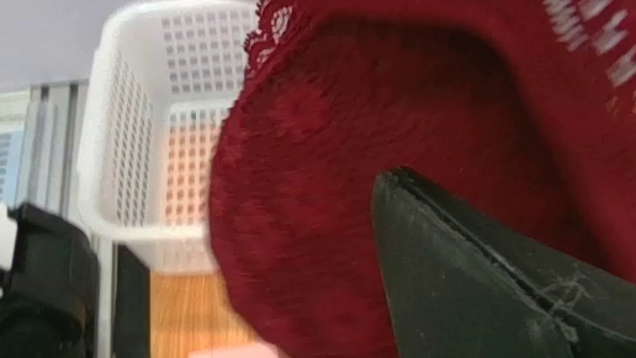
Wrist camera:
Estimate how far from the lens point [5, 111] is. Reply in plain English. Answer: That's 752 mm.
How far would I have to move to get from point [120, 231] to point [477, 261] in a straight line? Reply in plain English. Answer: Straight line: 461 mm.
How far apart, point to point, are point [5, 111] and point [153, 190]? Reply in plain English. Answer: Close to 199 mm.
Please compare point [477, 261] and point [120, 231] and say which is nearer to the camera. Reply in plain English. Answer: Point [477, 261] is closest.
Report the point-to-point distance between point [605, 296] and point [72, 162]. Reply in plain English. Answer: They're about 671 mm apart.
Quick one: point [605, 296] or point [252, 351], which is farther out from the camera? Reply in plain English. Answer: Point [252, 351] is the more distant one.
please estimate depth for point [153, 190]
Reply in plain English. Answer: About 678 mm from the camera.
Camera-to-point [72, 162] range? Reply in plain English. Answer: 712 mm.
